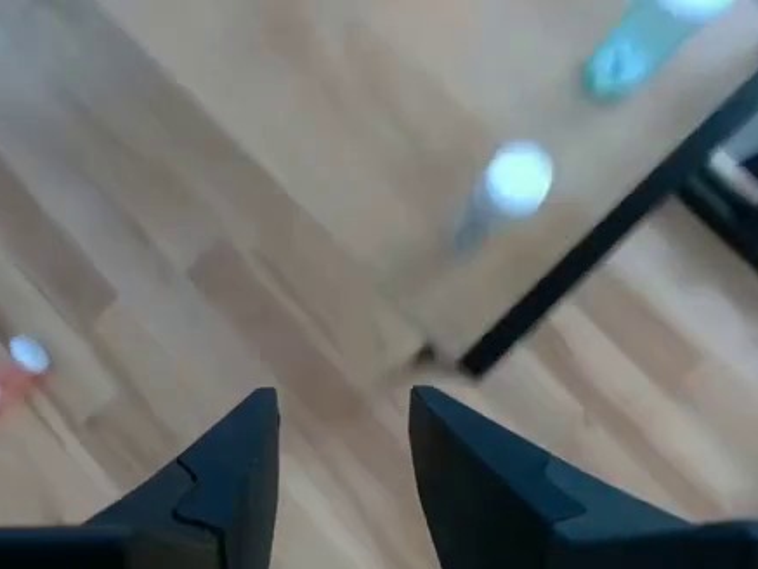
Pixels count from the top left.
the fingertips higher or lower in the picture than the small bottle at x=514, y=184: lower
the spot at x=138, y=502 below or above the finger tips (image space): below
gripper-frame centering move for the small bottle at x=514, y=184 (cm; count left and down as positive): -5, -3
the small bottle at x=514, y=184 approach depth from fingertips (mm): 67
